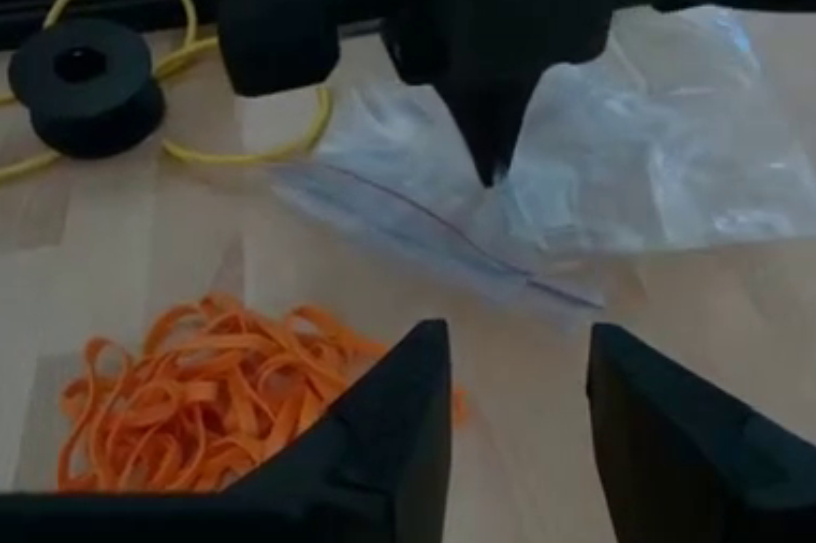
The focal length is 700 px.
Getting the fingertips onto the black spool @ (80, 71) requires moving 198 mm to the left, 9 mm up and 267 mm forward.
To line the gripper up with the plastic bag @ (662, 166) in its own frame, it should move 96 mm to the right and 34 mm down.
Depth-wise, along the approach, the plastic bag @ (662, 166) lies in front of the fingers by 239 mm.
